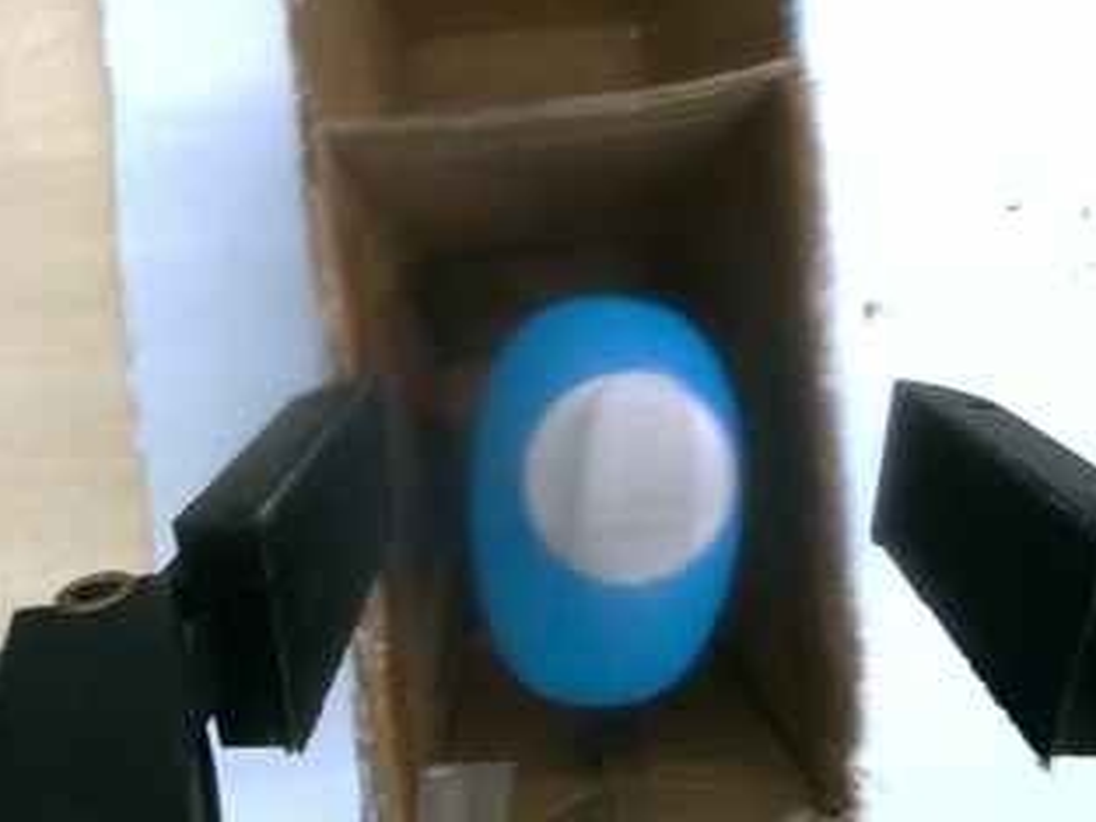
Is the white cap small enough across to fit a 0.056 m opening?
[A] No
[B] Yes

B

Given the box and the white cap, return the one farther from the camera.
[A] the white cap
[B] the box

B

